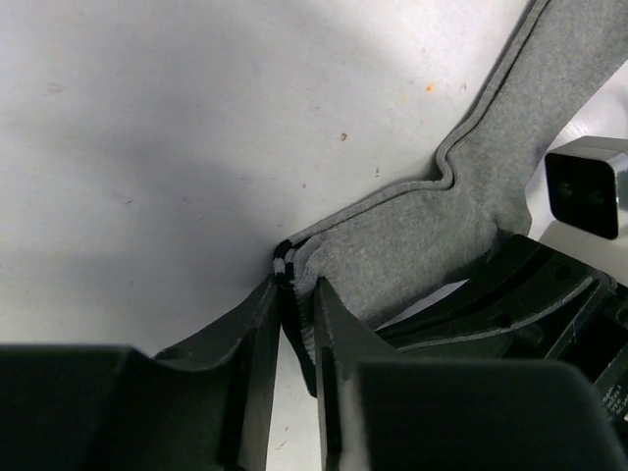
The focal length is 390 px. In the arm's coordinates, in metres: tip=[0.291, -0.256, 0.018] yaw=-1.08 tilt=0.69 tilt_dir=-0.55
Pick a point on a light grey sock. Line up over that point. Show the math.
Light grey sock: at (417, 235)
Spot straight below the gripper: (297, 283)
Offset right in the image ~ 0.067 m
Offset up in the image ~ 0.000 m
Image right, in the arm's axes = (cos(yaw), sin(yaw)) = (cos(-1.08), sin(-1.08)) = (0.471, -0.882)
Image up, in the arm's axes = (-sin(yaw), cos(yaw)) = (0.882, 0.471)
Move = offset right * image right + offset up * image up = 0.067 * (0.471, -0.882) + 0.000 * (0.882, 0.471) = (0.032, -0.059) m
Target = tip + move = (0.291, -0.256) + (0.032, -0.059) = (0.323, -0.315) m
Distance to move = sqrt(0.032**2 + (-0.059)**2) = 0.067 m
Lined up before the move (within 0.02 m)? 0.067 >= 0.02, so no
